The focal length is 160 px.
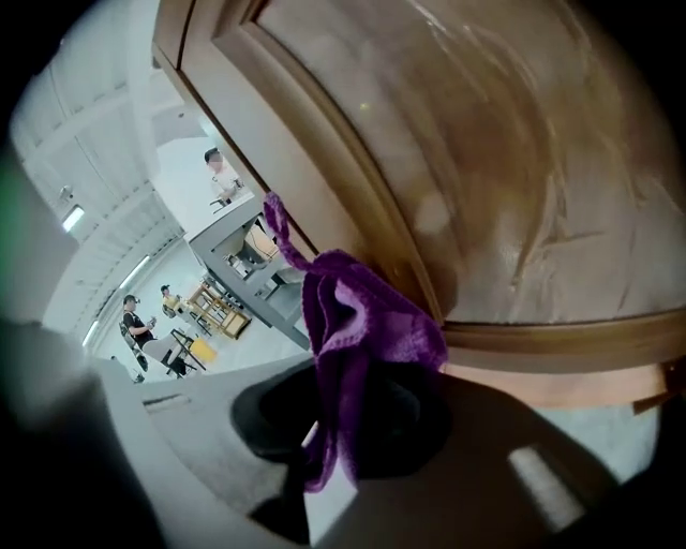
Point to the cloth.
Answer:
(359, 321)

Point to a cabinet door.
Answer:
(516, 161)

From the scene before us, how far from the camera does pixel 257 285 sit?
0.678 metres

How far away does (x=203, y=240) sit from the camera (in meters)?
0.526
